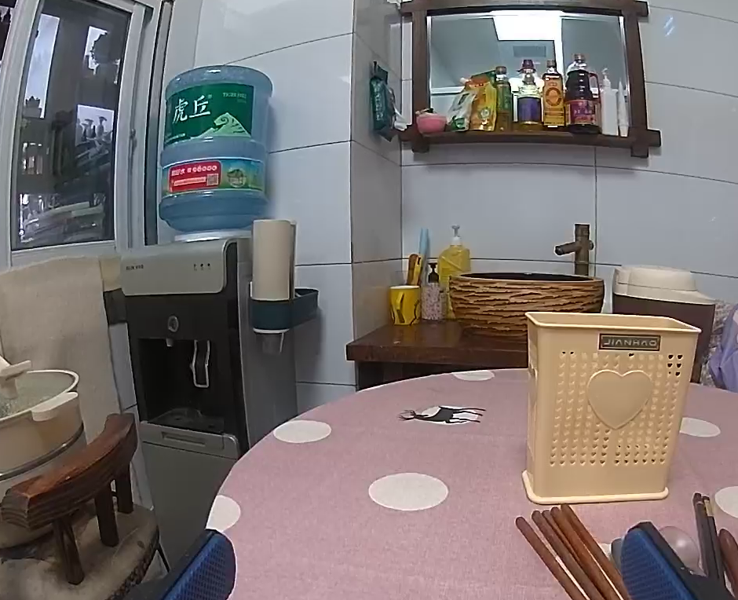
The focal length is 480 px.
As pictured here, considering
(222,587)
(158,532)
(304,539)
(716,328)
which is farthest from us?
(716,328)

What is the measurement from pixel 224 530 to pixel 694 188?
146.8 centimetres

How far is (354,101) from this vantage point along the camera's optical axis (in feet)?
3.688

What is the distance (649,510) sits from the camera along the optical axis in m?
0.323

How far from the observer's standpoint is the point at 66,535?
0.394 m

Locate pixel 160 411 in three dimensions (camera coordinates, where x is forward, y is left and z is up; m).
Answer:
(1.069, 0.511, -0.248)

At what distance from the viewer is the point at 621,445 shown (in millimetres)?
343

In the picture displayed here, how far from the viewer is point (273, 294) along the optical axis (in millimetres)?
978

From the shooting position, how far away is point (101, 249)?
3.398 ft

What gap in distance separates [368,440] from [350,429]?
0.041 m

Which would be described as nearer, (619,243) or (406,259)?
(619,243)

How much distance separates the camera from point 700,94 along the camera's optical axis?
1.137 metres

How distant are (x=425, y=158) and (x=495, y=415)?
1.056 meters

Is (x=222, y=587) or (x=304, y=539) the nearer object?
(x=222, y=587)

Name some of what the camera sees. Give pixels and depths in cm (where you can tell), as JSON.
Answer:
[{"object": "brown chopsticks", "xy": [592, 594], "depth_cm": 23.3}, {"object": "water dispenser", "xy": [199, 353]}]

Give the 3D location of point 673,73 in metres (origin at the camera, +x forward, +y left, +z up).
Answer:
(1.160, -0.888, 0.759)

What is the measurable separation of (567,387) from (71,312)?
991 mm

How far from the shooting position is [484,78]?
1.297m
